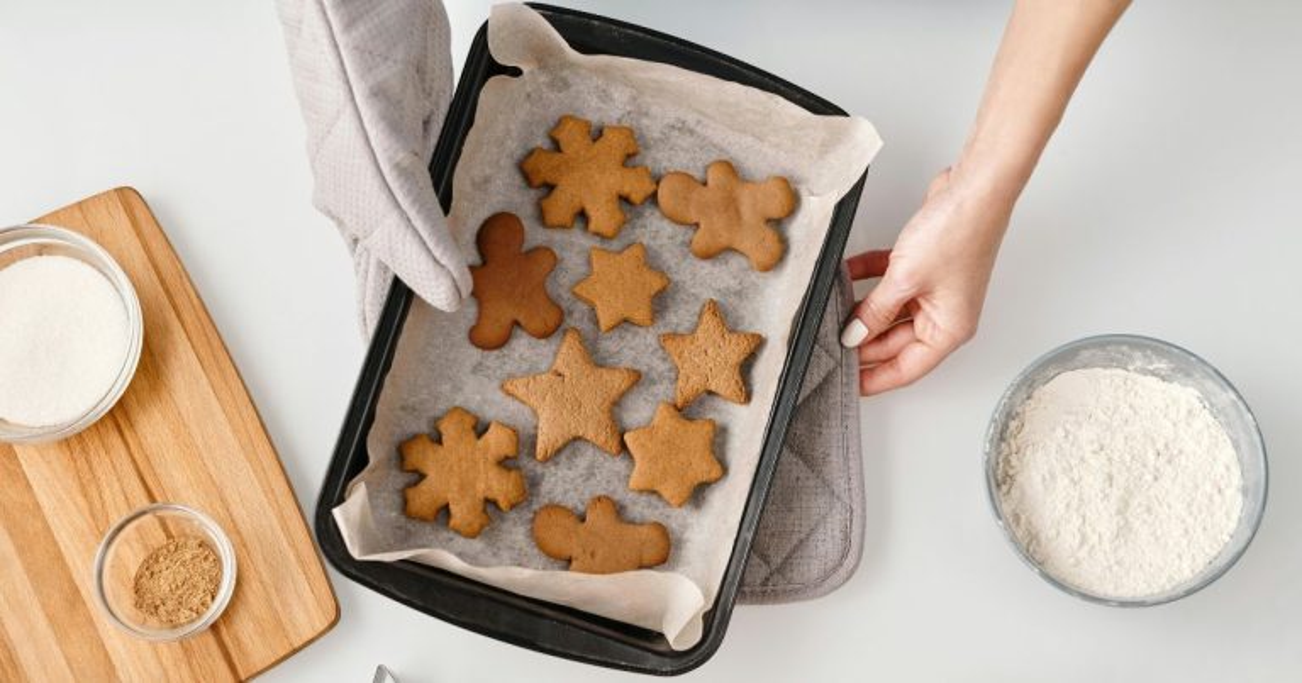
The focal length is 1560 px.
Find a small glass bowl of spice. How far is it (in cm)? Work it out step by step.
Position in the image: (165, 571)
Edge pixels: (95, 595), (234, 551)
Span in pixels = √((234 - 95)² + (595 - 551)²) = 146 px
Physical span ≈ 8.6 cm
Distance = focal length × physical span / span in pixels = 1560 × 8.6 / 146 = 91.9 cm
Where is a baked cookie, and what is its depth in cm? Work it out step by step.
Position in the image: (729, 212)
Edge pixels: (656, 192), (780, 236)
Span in pixels = √((780 - 656)² + (236 - 192)²) = 132 px
Physical span ≈ 8.1 cm
Distance = focal length × physical span / span in pixels = 1560 × 8.1 / 132 = 95.7 cm
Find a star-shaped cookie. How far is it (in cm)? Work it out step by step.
Position in the image: (573, 399)
Edge pixels: (534, 410), (639, 378)
Span in pixels = √((639 - 534)² + (410 - 378)²) = 110 px
Physical span ≈ 6.7 cm
Distance = focal length × physical span / span in pixels = 1560 × 6.7 / 110 = 95.0 cm
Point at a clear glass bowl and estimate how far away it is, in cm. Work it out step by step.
Position in the image: (1168, 372)
Edge pixels: (1026, 368), (1260, 514)
Span in pixels = √((1260 - 1026)² + (514 - 368)²) = 276 px
Physical span ≈ 16.5 cm
Distance = focal length × physical span / span in pixels = 1560 × 16.5 / 276 = 93.3 cm
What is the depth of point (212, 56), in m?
0.996
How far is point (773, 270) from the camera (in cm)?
97.0
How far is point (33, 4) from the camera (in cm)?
99.9
